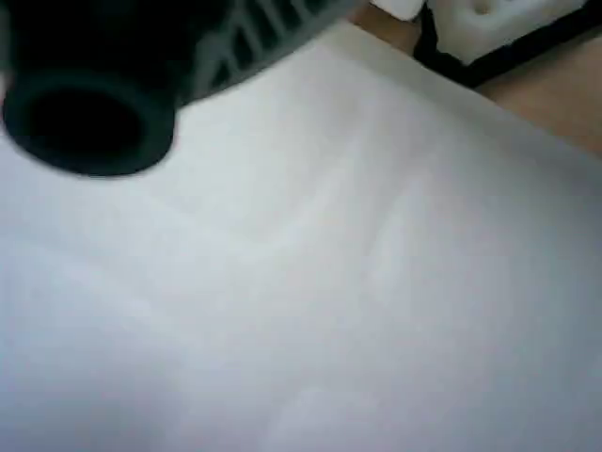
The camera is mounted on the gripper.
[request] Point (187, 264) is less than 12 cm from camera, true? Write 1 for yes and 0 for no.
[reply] 0
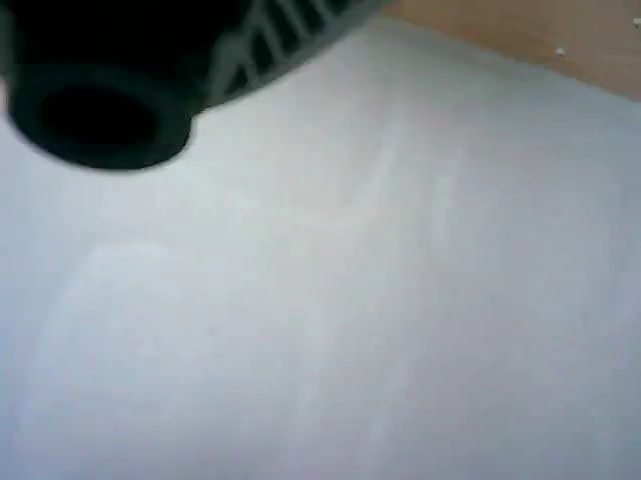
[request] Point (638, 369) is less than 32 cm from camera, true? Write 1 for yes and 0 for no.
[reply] 1
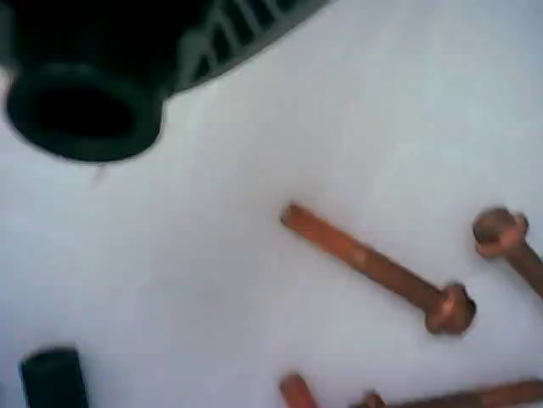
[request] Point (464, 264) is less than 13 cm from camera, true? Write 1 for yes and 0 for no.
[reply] 0
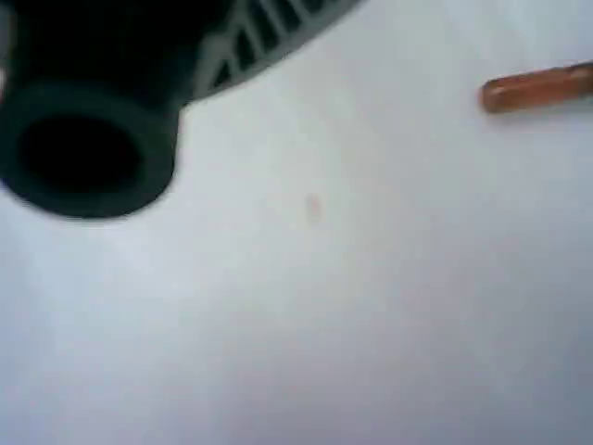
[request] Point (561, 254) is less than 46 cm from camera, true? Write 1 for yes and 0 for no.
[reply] 1
